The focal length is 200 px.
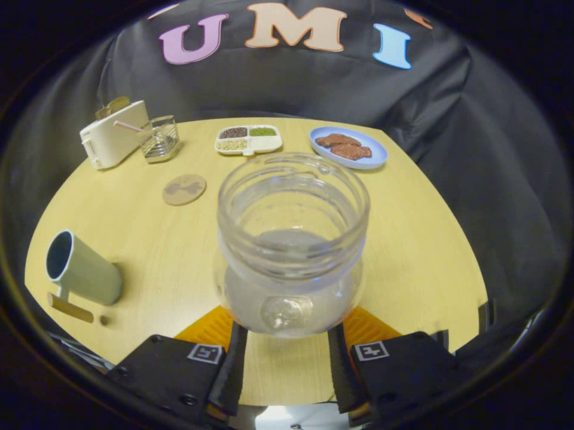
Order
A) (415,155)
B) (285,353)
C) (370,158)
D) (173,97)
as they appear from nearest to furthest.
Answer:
(285,353) < (370,158) < (173,97) < (415,155)

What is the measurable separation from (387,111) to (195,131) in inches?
26.80

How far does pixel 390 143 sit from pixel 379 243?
0.42 metres

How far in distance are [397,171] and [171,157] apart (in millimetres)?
528

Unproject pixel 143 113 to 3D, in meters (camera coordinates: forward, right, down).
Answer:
(0.409, -0.454, -0.379)

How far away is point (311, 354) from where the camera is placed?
15.2 centimetres

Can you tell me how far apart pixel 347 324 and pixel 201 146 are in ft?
1.60

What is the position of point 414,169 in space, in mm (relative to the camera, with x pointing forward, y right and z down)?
(411, 322, -137)

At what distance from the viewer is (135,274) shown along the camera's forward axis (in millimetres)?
194

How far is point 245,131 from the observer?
44.3 cm

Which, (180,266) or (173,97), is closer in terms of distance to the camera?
(180,266)

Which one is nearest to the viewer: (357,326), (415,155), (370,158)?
(357,326)

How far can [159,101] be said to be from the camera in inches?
22.88

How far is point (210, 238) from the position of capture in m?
0.25

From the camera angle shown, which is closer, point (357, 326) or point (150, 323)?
point (357, 326)

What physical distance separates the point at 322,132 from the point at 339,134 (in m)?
0.04

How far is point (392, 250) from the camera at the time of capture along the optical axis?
0.25 m

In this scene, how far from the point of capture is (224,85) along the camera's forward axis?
0.56 meters

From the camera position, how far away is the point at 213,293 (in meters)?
0.20

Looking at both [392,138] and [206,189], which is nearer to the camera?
[206,189]

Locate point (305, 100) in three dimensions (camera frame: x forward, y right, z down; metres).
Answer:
(0.605, 0.066, -0.489)

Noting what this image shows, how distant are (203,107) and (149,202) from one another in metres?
0.61

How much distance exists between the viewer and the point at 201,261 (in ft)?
0.72
